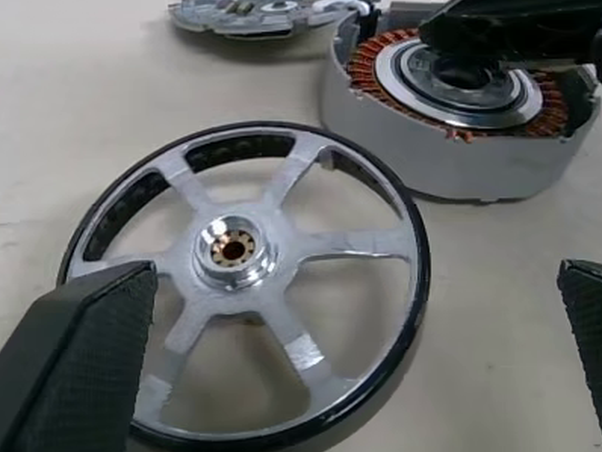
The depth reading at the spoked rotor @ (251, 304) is 0.12 m.
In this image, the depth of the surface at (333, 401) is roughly 0.11 m.
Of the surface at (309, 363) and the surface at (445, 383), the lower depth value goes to the surface at (309, 363).
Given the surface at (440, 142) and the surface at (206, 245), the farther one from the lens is the surface at (440, 142).
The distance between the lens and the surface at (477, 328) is 0.15 m.
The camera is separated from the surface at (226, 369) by 0.14 m.
